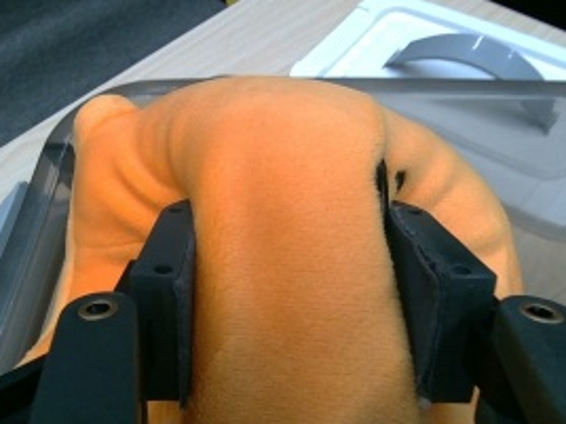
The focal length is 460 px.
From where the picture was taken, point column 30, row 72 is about 1.35 meters away.
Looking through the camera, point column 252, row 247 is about 0.09 meters away.
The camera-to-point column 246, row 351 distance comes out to 0.08 meters.
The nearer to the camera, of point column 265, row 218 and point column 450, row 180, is point column 265, row 218.
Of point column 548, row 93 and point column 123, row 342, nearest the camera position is point column 123, row 342.
